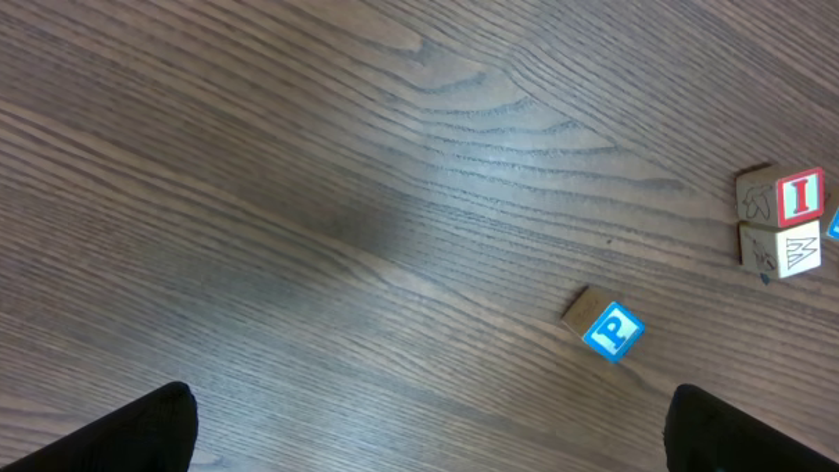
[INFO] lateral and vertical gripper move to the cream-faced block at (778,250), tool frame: right 21.7 cm and down 4.8 cm
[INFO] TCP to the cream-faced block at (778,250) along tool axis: 17.6 cm
